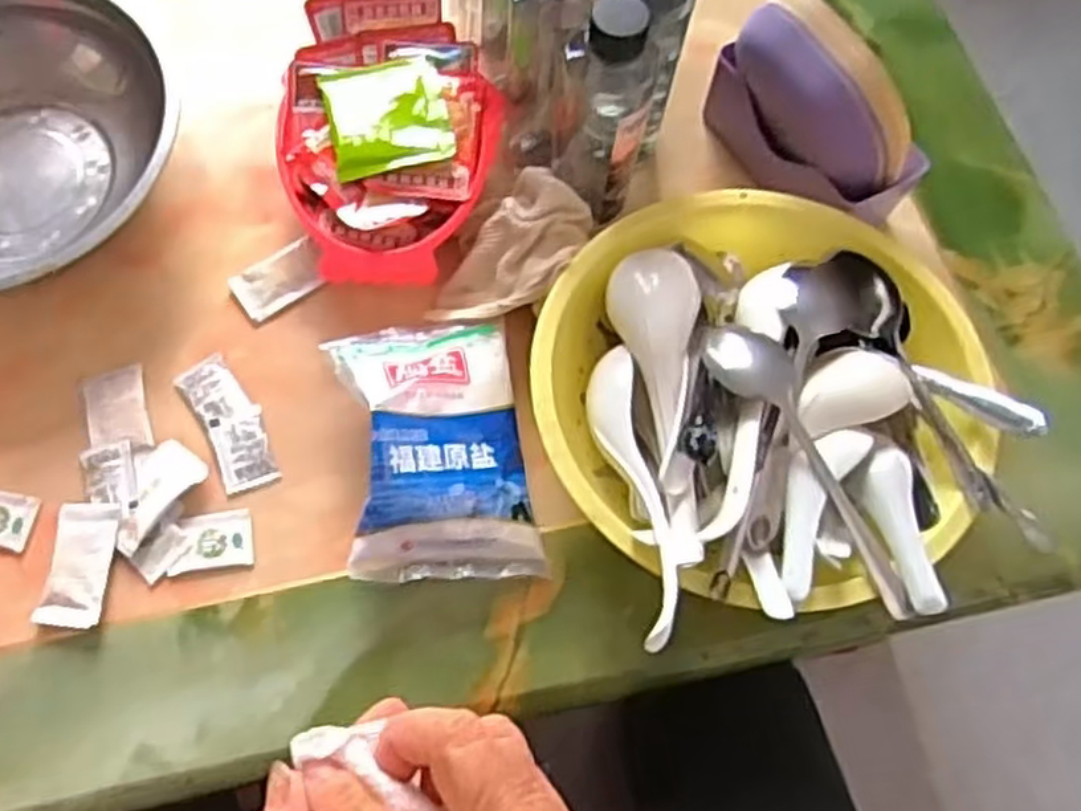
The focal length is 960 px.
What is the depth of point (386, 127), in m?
0.633
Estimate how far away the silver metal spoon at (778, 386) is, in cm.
52.5
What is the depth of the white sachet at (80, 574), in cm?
57.8
